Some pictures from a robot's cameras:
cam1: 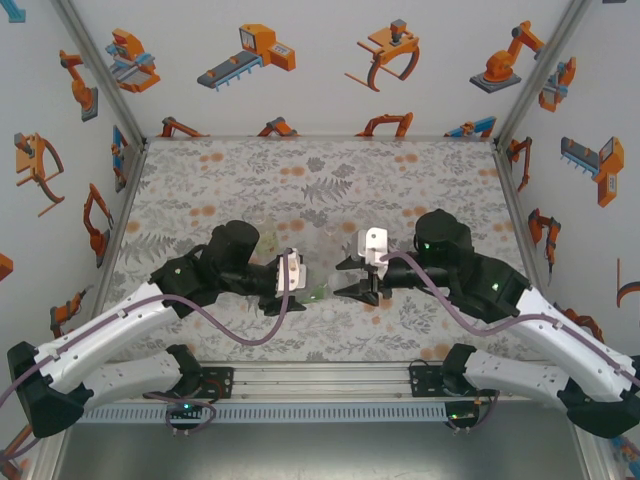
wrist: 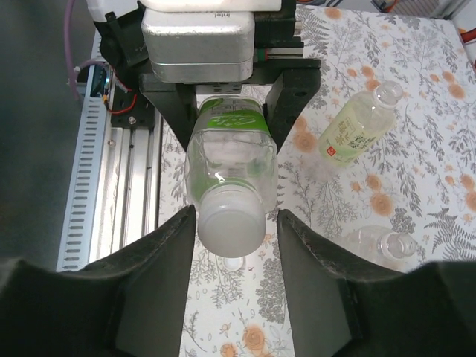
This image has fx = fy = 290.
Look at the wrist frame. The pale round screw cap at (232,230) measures 1.2 inches across.
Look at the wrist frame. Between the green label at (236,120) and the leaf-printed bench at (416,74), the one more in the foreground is the green label.
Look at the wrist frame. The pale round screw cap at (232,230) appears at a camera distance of 5.3 inches.
